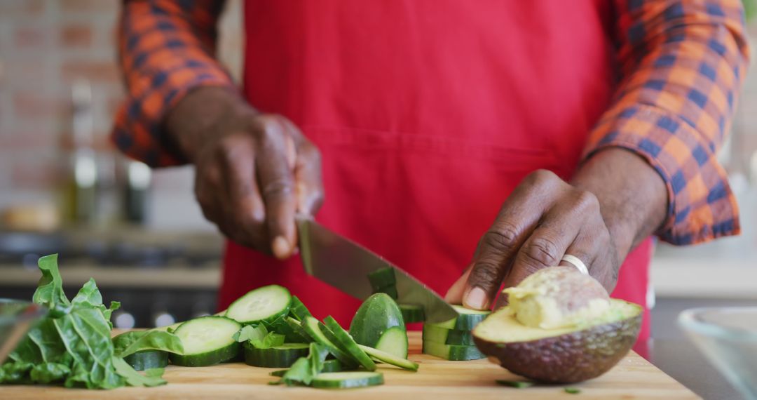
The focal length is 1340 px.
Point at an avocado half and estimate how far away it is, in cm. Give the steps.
Position in the image: (559, 344)
Opposite edges: (481, 350), (636, 336)
Apparent size = sqrt((636 - 481)^2 + (350 - 336)^2) = 156 px
Real size: about 9.6 cm
Distance from the camera = focal length * real size / apparent size = 1340 * 9.6 / 156 = 82.5 cm
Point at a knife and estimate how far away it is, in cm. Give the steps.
Position in the image: (357, 269)
Opposite edges: (299, 238), (455, 316)
Apparent size = sqrt((455 - 299)^2 + (316 - 238)^2) = 174 px
Real size: about 13.9 cm
Distance from the camera = focal length * real size / apparent size = 1340 * 13.9 / 174 = 107.0 cm
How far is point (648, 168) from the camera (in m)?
1.058
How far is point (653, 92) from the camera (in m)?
1.103
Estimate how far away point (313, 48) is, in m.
1.216
